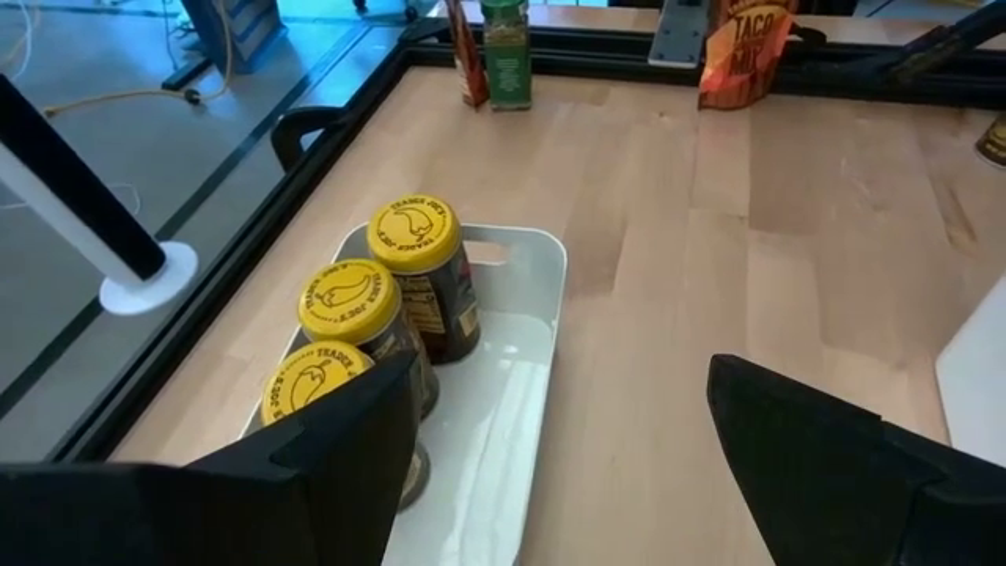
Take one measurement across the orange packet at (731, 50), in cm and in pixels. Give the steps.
Real span ≈ 6.8 cm
Opposite edges: (705, 45), (776, 59)
Span in pixels = √((776 − 705)² + (59 − 45)²) = 72 px
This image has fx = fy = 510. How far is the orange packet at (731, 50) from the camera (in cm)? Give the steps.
Distance from the camera = focal length × real span / span in pixels = 510 × 6.8 / 72 = 48.2 cm
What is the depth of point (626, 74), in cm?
54.3
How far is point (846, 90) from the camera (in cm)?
49.1
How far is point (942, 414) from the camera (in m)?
0.295
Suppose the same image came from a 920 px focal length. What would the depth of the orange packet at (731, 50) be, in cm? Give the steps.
Distance from the camera = focal length × real span / span in pixels = 920 × 6.8 / 72 = 86.9 cm
